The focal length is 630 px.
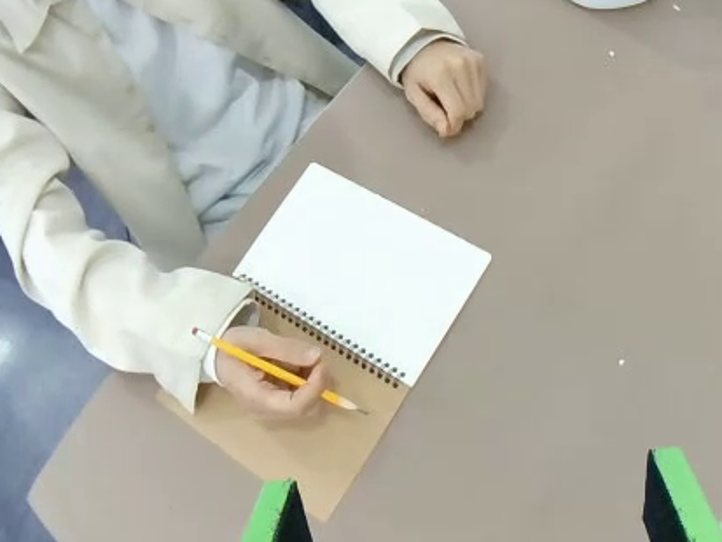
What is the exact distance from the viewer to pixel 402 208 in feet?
1.950

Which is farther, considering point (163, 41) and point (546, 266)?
point (163, 41)

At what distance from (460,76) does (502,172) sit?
0.100 meters

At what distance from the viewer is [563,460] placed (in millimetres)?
490

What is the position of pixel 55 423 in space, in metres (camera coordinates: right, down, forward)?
(-0.846, 0.409, 1.566)

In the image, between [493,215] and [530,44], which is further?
[530,44]

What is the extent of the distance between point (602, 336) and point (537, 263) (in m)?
0.088

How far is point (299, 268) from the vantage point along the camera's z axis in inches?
23.53

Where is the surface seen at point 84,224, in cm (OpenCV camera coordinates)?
(-27.9, -4.7, 59.6)

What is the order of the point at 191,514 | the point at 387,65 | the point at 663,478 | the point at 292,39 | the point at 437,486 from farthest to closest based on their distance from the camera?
the point at 292,39
the point at 387,65
the point at 191,514
the point at 437,486
the point at 663,478

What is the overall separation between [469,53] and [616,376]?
32.8cm

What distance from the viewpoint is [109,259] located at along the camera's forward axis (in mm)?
563

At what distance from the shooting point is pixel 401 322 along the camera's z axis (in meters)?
0.559

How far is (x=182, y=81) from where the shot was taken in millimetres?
653

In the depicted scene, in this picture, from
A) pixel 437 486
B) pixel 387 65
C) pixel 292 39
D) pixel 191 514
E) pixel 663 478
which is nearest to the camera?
pixel 663 478

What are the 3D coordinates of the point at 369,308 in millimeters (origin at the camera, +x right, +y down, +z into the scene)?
(8, 34, 570)

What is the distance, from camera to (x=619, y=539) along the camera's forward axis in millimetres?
458

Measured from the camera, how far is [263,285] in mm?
600

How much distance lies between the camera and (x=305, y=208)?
0.617 m

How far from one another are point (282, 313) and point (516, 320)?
21.4 centimetres

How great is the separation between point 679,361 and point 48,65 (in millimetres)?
652

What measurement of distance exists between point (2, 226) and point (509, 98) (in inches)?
20.57

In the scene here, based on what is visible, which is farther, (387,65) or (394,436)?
(387,65)
